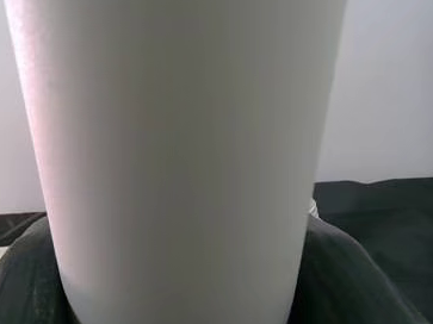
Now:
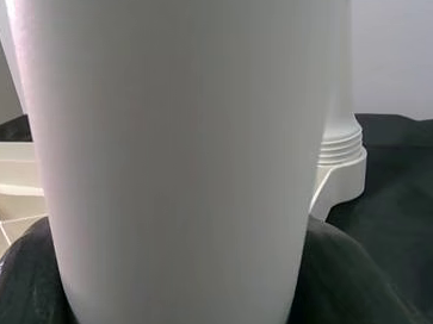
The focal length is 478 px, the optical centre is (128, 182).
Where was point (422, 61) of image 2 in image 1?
[361, 130]
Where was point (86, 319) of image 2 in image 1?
on the gripper
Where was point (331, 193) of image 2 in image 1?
hidden
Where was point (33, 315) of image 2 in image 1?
on the gripper
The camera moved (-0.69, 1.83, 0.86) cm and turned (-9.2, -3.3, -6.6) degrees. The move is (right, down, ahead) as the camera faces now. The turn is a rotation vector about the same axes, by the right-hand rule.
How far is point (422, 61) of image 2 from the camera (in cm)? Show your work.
Match in image 1: (361, 130)
Lens distortion: too large to triangulate
Depth by eye ≈ 49.1 cm
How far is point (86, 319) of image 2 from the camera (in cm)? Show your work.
Match in image 1: it moves with the camera, so can't triangulate
Depth by eye ≈ 6.6 cm
